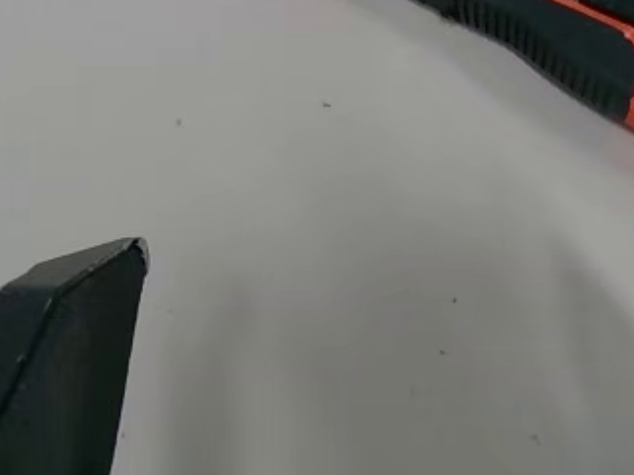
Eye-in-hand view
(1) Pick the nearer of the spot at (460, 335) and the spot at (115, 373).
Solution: spot at (115, 373)
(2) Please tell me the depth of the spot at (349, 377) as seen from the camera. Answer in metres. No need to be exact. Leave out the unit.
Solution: 0.17
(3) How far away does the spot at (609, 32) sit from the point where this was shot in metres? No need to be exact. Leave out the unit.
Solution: 0.17
